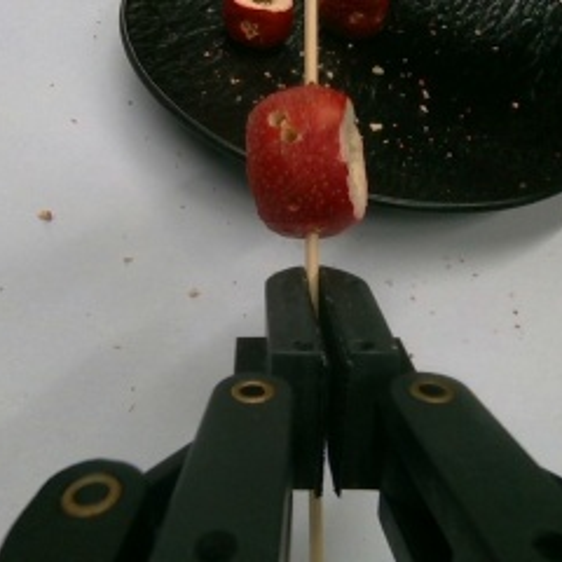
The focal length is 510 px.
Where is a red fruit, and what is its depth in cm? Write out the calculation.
Location: (305, 174)
Opposite edges: (296, 86), (313, 233)
Size in pixels = √((313 - 296)² + (233 - 86)²) = 148 px
Physical size ≈ 2.4 cm
Distance from the camera = focal length × physical size / size in pixels = 510 × 2.4 / 148 = 8.3 cm
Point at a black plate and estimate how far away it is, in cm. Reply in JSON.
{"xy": [481, 85], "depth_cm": 21.8}
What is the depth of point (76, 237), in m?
0.16
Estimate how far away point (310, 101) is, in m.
0.08
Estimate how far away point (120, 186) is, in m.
0.18
